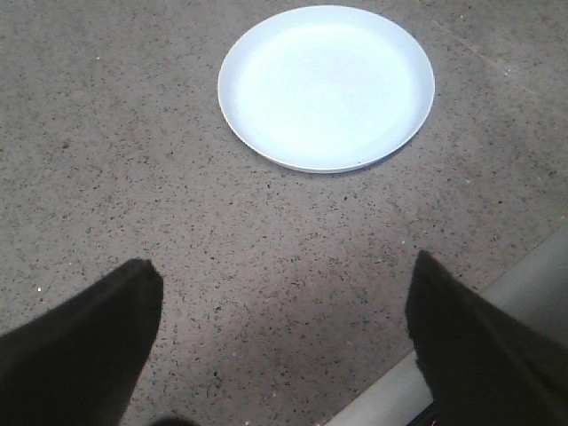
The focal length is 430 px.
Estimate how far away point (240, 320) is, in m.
0.297
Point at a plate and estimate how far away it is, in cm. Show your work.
Pixel: (326, 86)
Opposite edges: (217, 89), (433, 89)
Size in the image = 433 - 217 = 216 px
Actual size: about 18.2 cm
Depth = focal length * actual size / size in the image = 430 * 18.2 / 216 = 36.2 cm
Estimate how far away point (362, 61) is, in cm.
40.1
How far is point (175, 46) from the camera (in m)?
0.430
